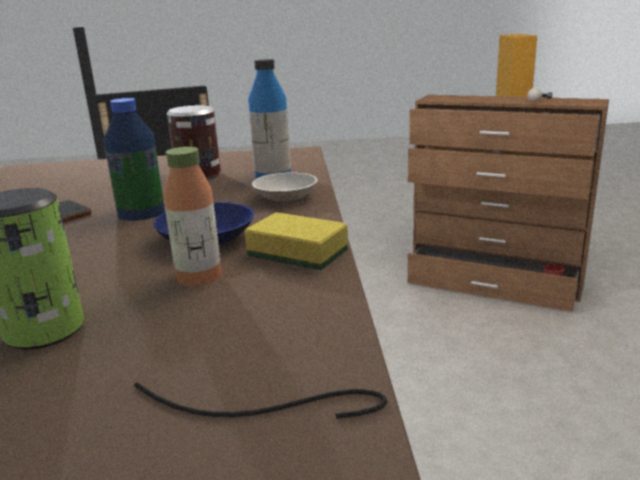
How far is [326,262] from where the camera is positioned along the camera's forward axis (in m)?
0.608

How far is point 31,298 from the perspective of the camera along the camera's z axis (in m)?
0.465

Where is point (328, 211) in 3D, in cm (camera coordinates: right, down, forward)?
(1.1, -3.8, 77.3)

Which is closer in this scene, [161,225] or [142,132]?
[161,225]

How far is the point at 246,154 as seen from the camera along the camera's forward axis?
1.097m

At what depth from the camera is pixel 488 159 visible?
83.86 inches

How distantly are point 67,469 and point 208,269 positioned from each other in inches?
10.09

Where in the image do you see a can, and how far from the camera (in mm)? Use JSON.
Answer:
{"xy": [35, 272], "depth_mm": 461}

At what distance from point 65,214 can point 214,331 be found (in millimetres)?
399

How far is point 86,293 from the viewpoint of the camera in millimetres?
578

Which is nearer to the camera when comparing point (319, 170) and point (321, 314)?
point (321, 314)

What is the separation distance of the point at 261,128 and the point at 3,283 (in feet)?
1.634

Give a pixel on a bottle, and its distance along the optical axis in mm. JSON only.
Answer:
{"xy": [133, 164], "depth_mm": 747}

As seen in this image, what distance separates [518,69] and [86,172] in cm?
212.1

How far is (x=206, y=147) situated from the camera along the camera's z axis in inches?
36.34

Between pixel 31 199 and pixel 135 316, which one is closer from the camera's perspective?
pixel 31 199

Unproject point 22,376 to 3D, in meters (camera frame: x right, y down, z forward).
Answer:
(-0.228, 0.105, 0.449)

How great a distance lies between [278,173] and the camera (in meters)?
0.870

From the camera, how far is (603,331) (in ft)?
6.829
